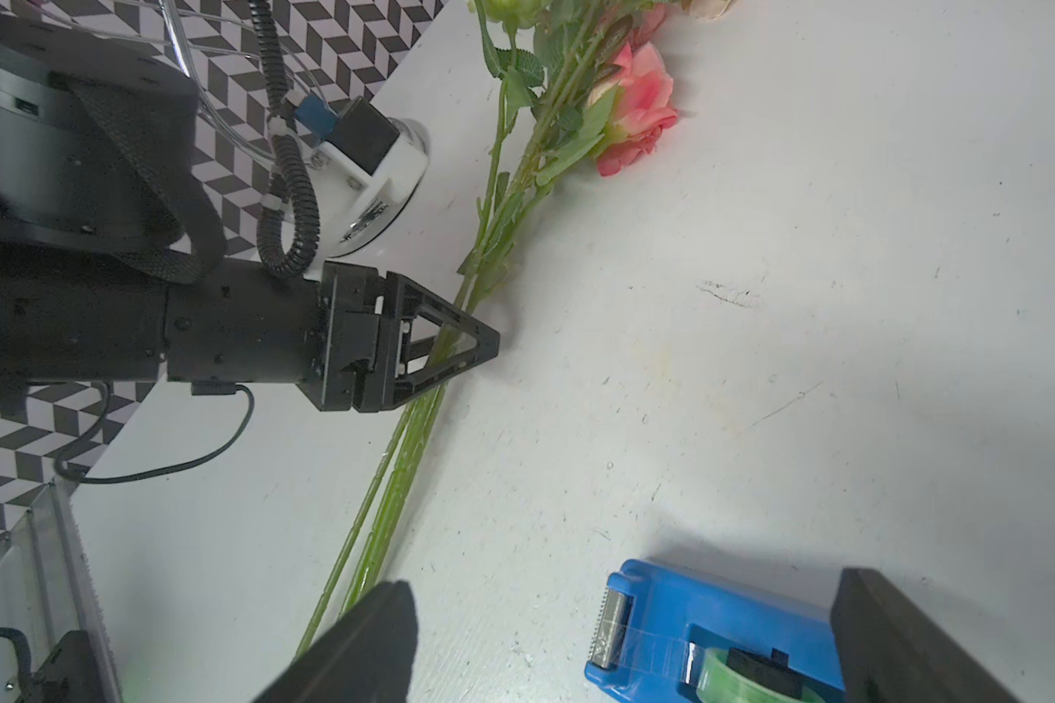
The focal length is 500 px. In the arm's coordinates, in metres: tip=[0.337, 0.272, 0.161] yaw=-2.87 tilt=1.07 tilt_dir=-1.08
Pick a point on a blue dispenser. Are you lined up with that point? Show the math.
Blue dispenser: at (673, 617)
Spot straight below the gripper: (713, 629)
Offset right in the image ≈ -0.017 m
Offset up in the image ≈ 0.005 m
Image right, in the arm's axes = (cos(yaw), sin(yaw)) = (cos(-2.87), sin(-2.87)) = (-0.963, -0.268)
Image up, in the arm's axes = (-sin(yaw), cos(yaw)) = (0.268, -0.963)
Move = offset right * image right + offset up * image up = -0.017 * (-0.963, -0.268) + 0.005 * (0.268, -0.963) = (0.018, 0.000) m
Goal = tip + move = (0.337, 0.272) + (0.018, 0.000) = (0.355, 0.272) m
Distance to move = sqrt(0.018^2 + 0.000^2) = 0.018 m
Lined up (within 0.02 m)? 0.018 < 0.02, so yes
